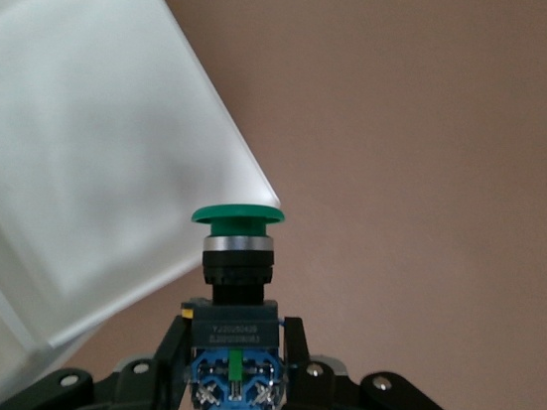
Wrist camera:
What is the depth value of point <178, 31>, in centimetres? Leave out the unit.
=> 32.9
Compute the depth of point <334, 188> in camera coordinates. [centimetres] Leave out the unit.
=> 40.5
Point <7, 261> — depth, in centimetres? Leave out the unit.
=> 32.0
